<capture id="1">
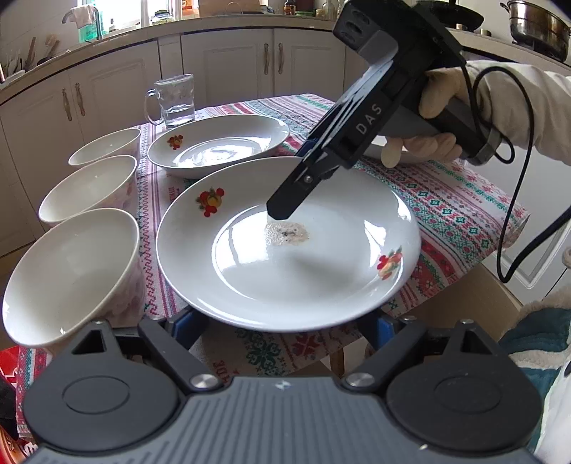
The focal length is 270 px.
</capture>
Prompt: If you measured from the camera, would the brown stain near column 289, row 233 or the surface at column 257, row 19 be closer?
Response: brown stain near column 289, row 233

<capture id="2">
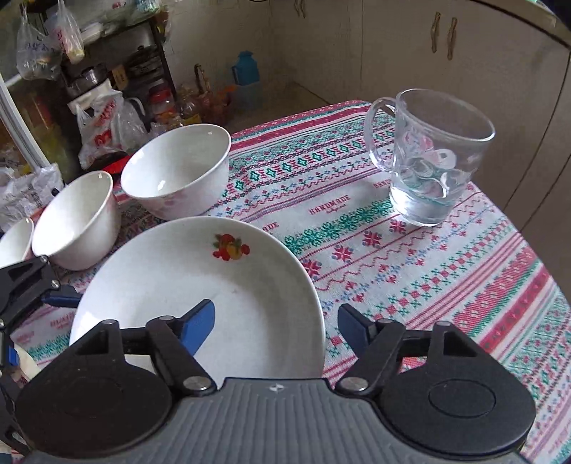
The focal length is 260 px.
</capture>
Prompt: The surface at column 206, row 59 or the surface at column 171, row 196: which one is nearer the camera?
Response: surface at column 171, row 196

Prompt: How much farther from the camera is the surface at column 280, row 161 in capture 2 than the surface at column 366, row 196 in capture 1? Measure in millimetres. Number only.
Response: 75

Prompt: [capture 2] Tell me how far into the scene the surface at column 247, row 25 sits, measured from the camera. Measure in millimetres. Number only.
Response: 1202

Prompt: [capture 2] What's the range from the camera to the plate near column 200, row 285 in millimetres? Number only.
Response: 198

